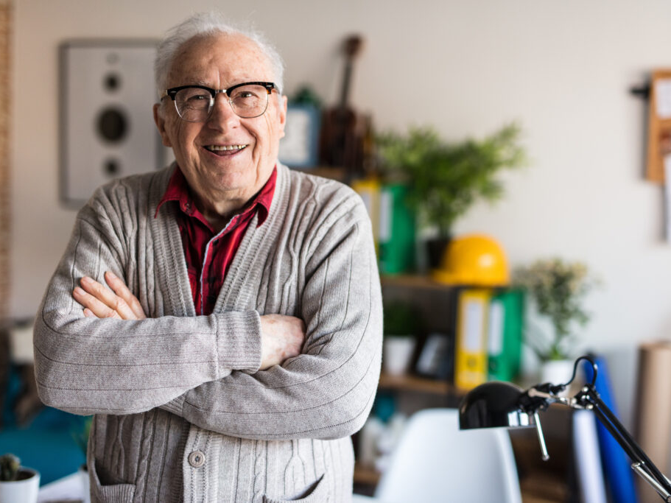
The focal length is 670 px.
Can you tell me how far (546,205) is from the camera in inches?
124

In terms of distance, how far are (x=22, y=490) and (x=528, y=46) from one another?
2.74 meters

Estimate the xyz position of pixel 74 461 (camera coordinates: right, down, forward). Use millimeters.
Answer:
(-1115, 898, 2880)

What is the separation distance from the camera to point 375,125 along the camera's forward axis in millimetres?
3393

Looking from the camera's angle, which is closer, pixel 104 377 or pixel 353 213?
pixel 104 377

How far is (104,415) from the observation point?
1.39 m

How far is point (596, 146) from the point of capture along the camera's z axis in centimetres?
305

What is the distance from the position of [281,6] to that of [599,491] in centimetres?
277

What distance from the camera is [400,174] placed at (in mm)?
3381

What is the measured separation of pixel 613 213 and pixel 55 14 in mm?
3213

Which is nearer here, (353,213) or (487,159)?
(353,213)

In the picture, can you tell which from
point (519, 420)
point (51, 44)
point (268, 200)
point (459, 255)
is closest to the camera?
point (519, 420)

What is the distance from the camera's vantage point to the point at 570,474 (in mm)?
2802

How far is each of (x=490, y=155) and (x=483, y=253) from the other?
448 mm

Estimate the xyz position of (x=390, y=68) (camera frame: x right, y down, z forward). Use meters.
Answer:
(0.27, -0.92, 3.36)

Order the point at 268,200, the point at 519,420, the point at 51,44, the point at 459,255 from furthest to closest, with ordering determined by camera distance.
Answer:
1. the point at 51,44
2. the point at 459,255
3. the point at 268,200
4. the point at 519,420

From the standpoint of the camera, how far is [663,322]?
2.99 m

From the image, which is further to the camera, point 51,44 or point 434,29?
point 51,44

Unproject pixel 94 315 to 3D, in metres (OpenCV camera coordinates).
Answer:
(-0.47, 0.13, 1.32)

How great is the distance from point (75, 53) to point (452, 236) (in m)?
2.37

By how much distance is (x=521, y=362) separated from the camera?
3.21 m

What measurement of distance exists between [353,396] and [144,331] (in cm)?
41

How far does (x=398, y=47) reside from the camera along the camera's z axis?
333cm
